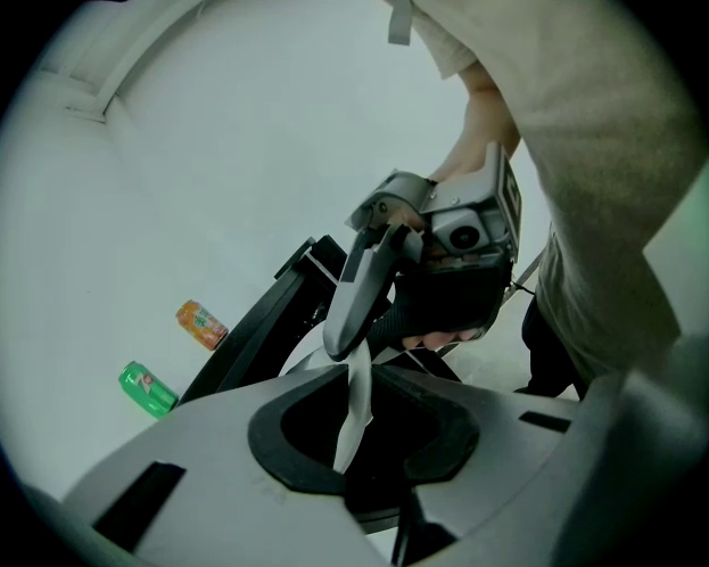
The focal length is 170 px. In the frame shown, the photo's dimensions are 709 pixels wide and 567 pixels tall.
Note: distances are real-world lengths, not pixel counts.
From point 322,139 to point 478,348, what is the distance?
1.32 m

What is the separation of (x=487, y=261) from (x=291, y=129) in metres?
0.77

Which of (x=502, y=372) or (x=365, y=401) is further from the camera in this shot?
(x=502, y=372)

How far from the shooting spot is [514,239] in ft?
0.28

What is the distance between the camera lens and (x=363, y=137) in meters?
0.54

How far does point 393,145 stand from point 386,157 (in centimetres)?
6.5

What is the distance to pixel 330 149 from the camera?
0.55 metres

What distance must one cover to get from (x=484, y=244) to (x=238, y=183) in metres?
0.77

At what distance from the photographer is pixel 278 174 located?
550mm

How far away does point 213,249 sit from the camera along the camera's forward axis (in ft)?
1.92

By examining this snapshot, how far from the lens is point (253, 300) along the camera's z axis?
0.67 meters

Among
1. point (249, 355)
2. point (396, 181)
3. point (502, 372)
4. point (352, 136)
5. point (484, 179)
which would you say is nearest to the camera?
point (484, 179)

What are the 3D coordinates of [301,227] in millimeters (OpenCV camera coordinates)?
(-204, -215, 623)

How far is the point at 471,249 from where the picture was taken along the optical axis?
0.10 m

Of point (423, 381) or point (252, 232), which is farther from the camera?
point (252, 232)

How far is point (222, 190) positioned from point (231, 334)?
0.68 m

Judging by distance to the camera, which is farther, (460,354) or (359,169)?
(460,354)

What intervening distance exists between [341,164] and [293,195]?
217 millimetres

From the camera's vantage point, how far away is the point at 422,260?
13.8 centimetres

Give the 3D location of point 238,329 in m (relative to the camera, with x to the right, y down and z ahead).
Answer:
(-0.119, 0.047, 0.154)

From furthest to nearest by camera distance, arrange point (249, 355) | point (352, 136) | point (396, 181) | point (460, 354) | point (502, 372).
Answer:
point (460, 354)
point (502, 372)
point (352, 136)
point (249, 355)
point (396, 181)

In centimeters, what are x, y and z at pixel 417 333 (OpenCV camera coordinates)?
(4.3, 3.4, 11.2)

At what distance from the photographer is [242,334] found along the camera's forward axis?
0.16m
